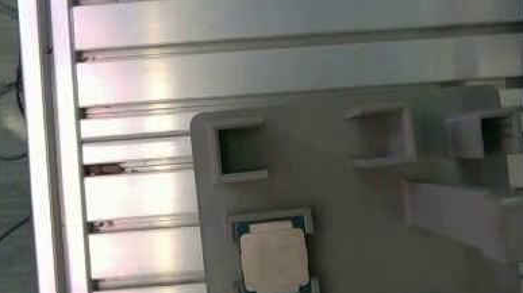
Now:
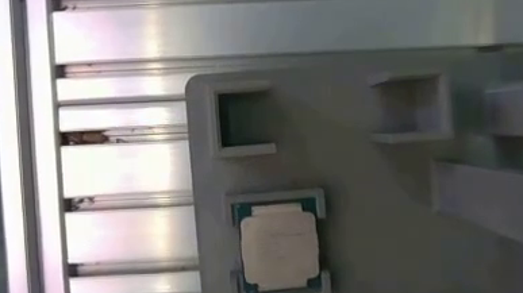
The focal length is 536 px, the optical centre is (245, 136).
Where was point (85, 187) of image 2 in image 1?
[105, 211]
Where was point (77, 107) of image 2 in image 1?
[98, 143]
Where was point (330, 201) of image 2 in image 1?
[316, 218]
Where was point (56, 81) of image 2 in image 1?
[79, 122]
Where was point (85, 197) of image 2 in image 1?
[105, 221]
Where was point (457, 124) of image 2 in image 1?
[424, 149]
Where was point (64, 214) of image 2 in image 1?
[87, 235]
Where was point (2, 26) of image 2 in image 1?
[33, 76]
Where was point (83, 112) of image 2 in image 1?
[102, 147]
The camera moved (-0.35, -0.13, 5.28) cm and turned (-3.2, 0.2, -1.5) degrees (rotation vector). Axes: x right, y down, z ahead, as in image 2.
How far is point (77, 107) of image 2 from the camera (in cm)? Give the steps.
Same point in image 1: (98, 143)
Lens distortion: small
Without the rotation = (98, 143) rotated by (3.2, -0.2, 1.5) degrees = (96, 109)
Parallax in x = 96 - 77 = 19 px
Pixels from centre = 96 - 245 = -149 px
Depth = (focal length × move right - pixels from centre × move ahead) / parallax = (536 × (-0.35) - (-149) × 5.28) / 19 = (-187.6 - (-786.72)) / 19 = 599.12 / 19 = 31.5 cm
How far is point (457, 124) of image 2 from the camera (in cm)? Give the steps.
Same point in image 1: (424, 149)
Lens distortion: small
Without the rotation = (424, 149) rotated by (3.2, -0.2, 1.5) degrees = (422, 124)
Parallax in x = 422 - 457 = -35 px
Pixels from centre = 422 - 245 = 177 px
Depth = (focal length × move right - pixels from centre × move ahead) / parallax = (536 × (-0.35) - 177 × 5.28) / (-35) = (-187.6 - 934.56) / (-35) = -1122.16 / (-35) = 32.1 cm
